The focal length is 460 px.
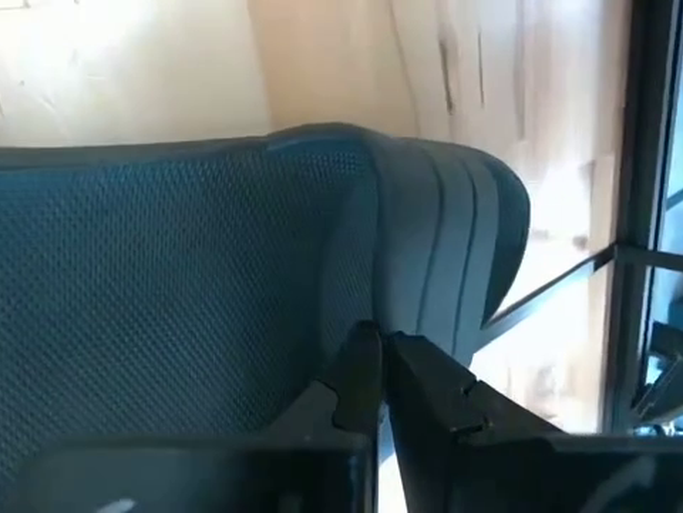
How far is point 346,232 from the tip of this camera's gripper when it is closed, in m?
0.031

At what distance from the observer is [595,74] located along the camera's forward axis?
0.828 ft

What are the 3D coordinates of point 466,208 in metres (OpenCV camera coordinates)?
(0.036, -0.014, 0.133)

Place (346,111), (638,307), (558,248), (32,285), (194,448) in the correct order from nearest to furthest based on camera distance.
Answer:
(194,448)
(32,285)
(346,111)
(558,248)
(638,307)

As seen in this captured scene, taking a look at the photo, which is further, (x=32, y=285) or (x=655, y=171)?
(x=655, y=171)

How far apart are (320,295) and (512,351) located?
0.576 ft

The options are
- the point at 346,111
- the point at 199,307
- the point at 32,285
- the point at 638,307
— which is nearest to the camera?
the point at 32,285

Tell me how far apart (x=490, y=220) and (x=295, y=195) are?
0.210 ft

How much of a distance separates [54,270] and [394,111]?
0.130m

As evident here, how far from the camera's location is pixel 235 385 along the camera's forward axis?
11.6 centimetres

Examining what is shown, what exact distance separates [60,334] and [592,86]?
275 mm

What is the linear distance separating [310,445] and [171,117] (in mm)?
118

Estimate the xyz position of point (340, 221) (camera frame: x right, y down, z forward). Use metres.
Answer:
(0.000, -0.009, 0.124)

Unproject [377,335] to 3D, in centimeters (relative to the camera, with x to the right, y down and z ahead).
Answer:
(0.7, 1.6, 9.5)

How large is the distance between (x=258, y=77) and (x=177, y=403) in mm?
97

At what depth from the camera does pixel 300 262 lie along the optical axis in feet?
0.400

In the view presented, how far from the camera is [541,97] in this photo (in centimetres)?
23.0

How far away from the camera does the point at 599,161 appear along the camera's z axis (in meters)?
0.275

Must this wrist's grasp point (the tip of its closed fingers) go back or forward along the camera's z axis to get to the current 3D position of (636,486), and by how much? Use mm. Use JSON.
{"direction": "back", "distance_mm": 73}

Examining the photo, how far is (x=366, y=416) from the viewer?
2.46 inches

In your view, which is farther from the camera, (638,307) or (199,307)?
(638,307)

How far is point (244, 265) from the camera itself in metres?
0.113

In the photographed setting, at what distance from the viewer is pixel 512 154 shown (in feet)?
0.740

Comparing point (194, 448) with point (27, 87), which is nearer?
point (194, 448)

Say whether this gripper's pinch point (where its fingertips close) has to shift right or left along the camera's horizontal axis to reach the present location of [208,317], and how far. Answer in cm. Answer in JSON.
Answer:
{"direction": "left", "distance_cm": 4.1}

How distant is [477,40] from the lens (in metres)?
0.195

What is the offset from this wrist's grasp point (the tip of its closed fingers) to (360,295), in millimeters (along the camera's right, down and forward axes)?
(-4, -9, 16)
